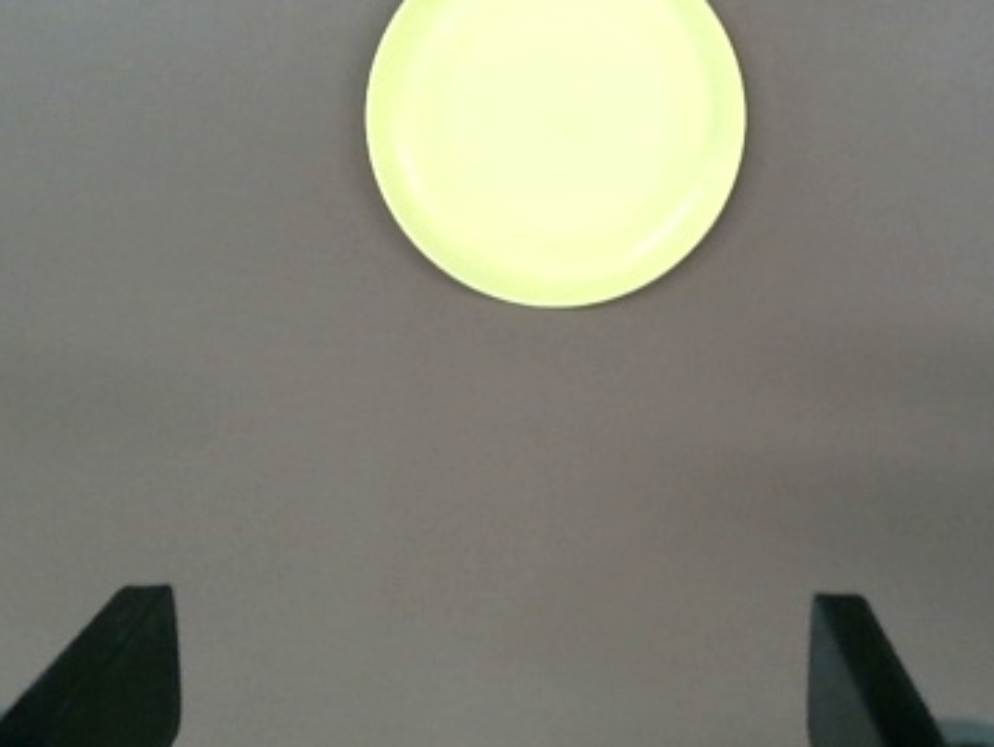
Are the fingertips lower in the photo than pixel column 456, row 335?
Yes.
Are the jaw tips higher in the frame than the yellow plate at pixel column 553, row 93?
No.
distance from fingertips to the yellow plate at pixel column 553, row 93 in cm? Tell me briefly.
That's about 39.1 cm.
